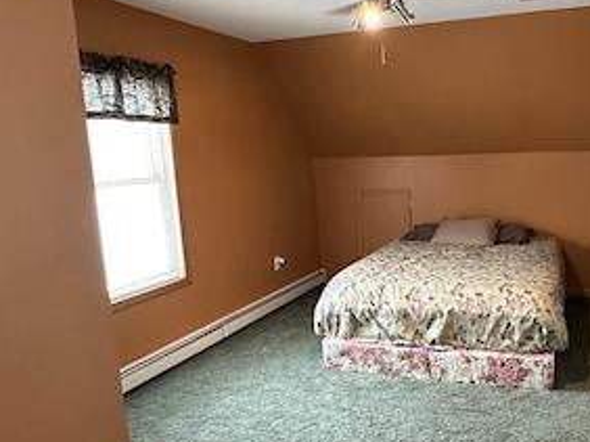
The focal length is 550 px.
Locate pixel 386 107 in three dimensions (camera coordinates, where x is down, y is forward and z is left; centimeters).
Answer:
(-99, 484, -84)

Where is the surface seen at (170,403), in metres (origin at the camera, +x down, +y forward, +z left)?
(1.07, 3.42, 0.69)

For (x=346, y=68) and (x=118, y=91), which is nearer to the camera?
(x=118, y=91)

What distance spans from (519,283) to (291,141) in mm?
2761

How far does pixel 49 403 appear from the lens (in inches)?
49.2

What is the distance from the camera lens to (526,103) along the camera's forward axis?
4.28 m

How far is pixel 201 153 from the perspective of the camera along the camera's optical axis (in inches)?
167

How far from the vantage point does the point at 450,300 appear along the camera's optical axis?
328 centimetres

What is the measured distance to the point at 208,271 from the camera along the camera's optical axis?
4.29m

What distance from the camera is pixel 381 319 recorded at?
3.46 meters

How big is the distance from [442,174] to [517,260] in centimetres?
149

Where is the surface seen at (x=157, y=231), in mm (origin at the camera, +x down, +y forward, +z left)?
(79, 4023, 880)

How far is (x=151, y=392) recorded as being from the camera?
3594 mm

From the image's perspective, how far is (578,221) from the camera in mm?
4625

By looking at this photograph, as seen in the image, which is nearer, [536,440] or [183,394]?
[536,440]

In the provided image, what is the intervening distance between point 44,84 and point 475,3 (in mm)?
2908

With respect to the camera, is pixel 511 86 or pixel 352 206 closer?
pixel 511 86

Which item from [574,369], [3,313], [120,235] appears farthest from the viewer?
[120,235]

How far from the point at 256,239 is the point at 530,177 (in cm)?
253

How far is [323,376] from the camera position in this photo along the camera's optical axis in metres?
3.55

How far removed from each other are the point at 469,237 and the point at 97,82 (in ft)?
9.82

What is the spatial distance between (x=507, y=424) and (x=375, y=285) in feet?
3.97

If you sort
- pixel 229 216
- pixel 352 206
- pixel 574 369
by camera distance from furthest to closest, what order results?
pixel 352 206 > pixel 229 216 > pixel 574 369
